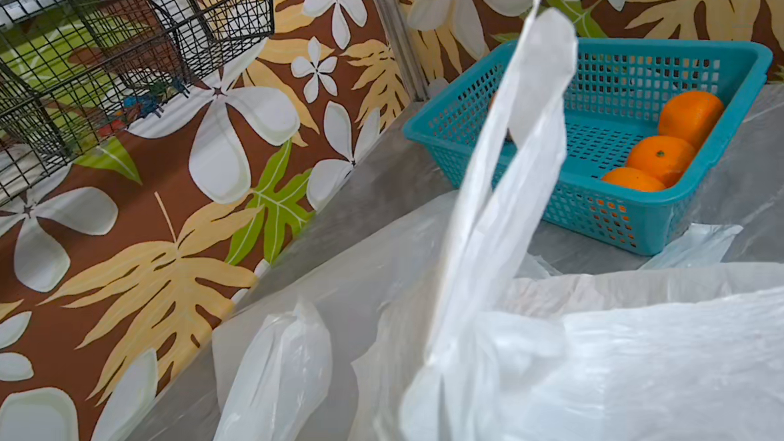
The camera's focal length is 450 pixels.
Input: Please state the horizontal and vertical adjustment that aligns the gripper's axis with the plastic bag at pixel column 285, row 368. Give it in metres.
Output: Left by 0.093 m, down by 0.149 m
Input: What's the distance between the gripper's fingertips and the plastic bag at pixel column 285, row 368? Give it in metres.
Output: About 0.222 m
